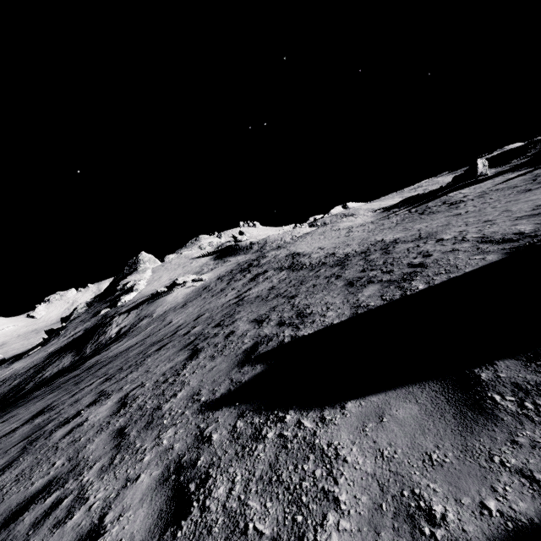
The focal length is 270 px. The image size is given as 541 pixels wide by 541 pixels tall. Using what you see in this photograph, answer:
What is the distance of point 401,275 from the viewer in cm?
718

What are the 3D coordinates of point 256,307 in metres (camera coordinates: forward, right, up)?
(11.15, -0.57, -1.52)

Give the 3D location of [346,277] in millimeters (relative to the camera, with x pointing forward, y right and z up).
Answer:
(9867, 2760, -262)

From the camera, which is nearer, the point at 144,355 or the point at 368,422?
the point at 368,422

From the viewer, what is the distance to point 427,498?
1.86 meters

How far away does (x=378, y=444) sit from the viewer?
7.97 feet

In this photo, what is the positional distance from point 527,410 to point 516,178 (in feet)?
96.8

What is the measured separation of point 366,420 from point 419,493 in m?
0.85

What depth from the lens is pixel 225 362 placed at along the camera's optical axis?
20.1 ft

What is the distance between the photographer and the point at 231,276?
3030 centimetres

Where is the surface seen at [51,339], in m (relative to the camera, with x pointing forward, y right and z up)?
(49.72, -40.32, -12.66)

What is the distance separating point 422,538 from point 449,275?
17.2ft

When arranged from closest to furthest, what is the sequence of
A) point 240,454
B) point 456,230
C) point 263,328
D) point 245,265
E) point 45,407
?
point 240,454 < point 263,328 < point 45,407 < point 456,230 < point 245,265

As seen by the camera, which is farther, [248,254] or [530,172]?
[248,254]

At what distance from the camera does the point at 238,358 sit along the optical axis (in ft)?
19.6

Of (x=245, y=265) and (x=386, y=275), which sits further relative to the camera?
(x=245, y=265)

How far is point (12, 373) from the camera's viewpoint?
35031 mm

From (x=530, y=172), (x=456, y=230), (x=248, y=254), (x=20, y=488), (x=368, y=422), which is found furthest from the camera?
(x=248, y=254)

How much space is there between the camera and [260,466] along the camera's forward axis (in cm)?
274

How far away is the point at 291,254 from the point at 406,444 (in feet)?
90.6

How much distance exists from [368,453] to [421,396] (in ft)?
2.81

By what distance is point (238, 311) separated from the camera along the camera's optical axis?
11875 mm

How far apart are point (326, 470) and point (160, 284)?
6112cm
